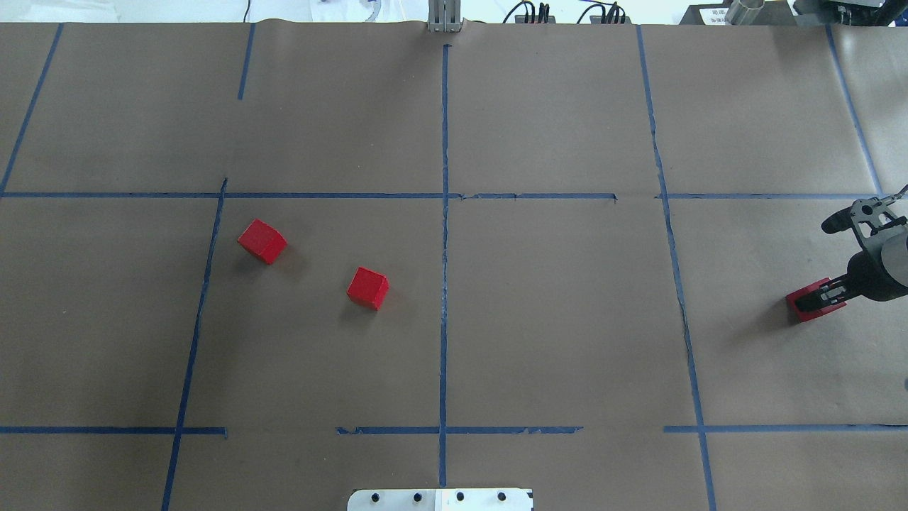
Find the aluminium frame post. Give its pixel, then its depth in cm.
(444, 16), 99.1 cm
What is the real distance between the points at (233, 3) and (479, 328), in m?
1.007
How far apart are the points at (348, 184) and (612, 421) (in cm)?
59.7
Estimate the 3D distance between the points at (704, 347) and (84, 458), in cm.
96.8
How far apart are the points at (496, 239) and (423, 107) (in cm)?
31.1
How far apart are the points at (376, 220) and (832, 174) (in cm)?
84.7
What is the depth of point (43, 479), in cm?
72.6
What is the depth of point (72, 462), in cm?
73.6
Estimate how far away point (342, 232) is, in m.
0.871
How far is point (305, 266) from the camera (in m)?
0.852
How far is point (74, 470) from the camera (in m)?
0.731
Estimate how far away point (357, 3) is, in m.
1.200
